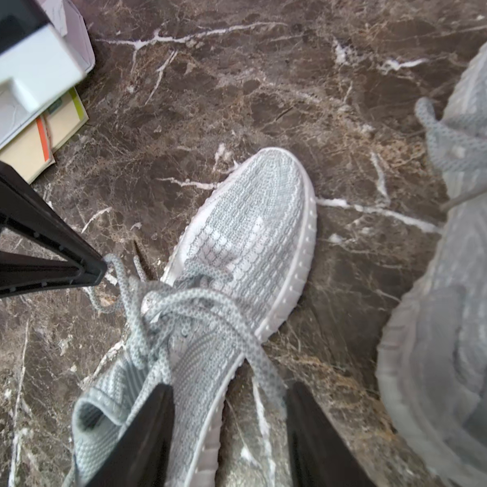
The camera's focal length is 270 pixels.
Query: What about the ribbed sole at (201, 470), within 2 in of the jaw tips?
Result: nope
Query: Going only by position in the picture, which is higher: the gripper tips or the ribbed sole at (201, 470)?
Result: the gripper tips
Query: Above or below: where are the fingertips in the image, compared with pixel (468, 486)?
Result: above
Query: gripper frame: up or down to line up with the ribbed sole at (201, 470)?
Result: down
